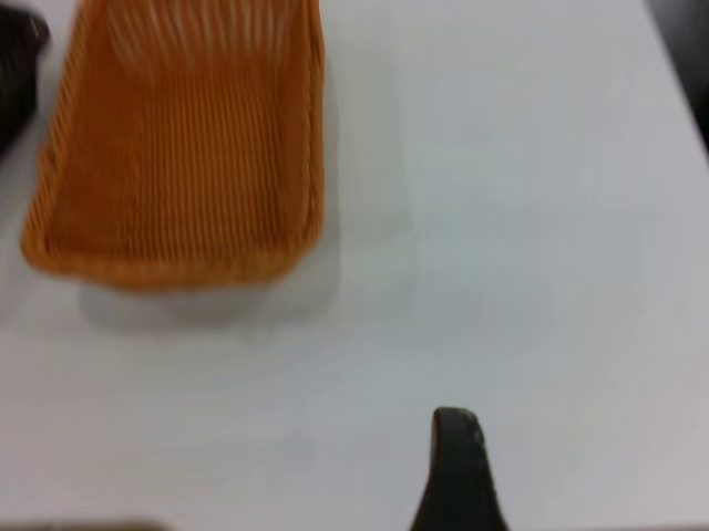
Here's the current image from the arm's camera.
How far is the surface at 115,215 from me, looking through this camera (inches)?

18.6

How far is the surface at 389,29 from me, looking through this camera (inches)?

22.4

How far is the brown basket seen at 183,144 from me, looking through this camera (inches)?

19.8

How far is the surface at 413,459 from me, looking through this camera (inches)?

15.3

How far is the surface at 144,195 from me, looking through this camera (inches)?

19.0

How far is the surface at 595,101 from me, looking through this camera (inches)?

20.9

